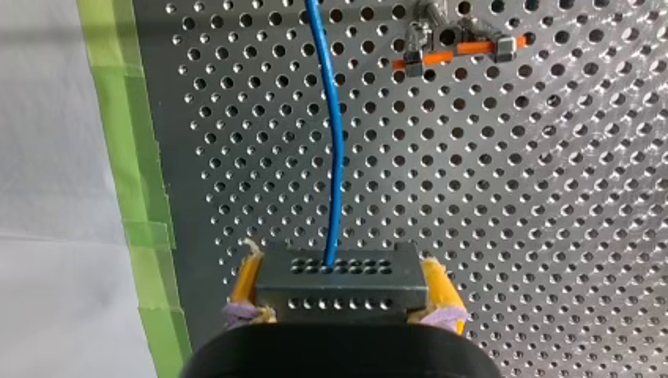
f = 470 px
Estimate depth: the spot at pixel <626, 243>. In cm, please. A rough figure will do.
35 centimeters
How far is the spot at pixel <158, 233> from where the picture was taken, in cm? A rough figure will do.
40 centimeters
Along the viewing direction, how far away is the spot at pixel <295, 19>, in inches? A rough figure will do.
12 inches
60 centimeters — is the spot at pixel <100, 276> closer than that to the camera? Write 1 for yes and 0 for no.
1
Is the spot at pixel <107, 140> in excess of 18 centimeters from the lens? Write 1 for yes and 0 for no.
1
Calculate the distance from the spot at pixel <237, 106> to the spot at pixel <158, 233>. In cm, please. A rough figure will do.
14 centimeters
